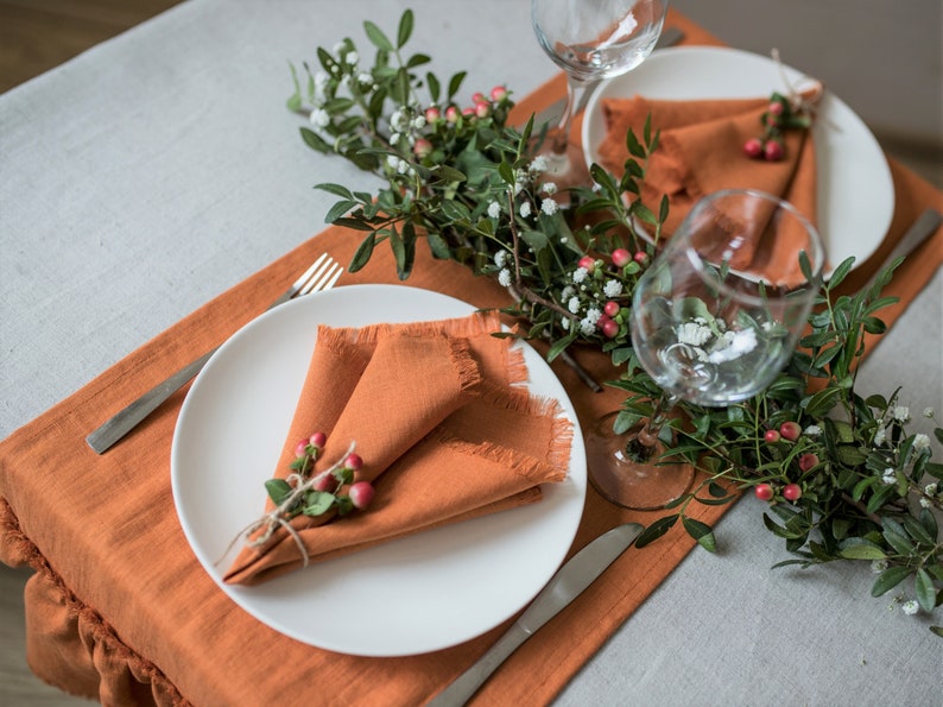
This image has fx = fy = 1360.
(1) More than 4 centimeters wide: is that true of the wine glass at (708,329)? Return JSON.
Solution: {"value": true}
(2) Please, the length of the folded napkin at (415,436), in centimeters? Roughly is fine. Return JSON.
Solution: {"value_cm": 22}
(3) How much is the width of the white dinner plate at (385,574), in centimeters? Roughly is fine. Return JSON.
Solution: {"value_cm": 23}
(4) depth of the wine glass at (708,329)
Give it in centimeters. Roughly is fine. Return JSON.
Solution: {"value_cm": 78}
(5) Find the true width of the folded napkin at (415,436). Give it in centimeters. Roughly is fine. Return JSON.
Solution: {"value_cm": 13}
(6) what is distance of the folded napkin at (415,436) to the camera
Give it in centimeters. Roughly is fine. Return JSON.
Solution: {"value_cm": 81}
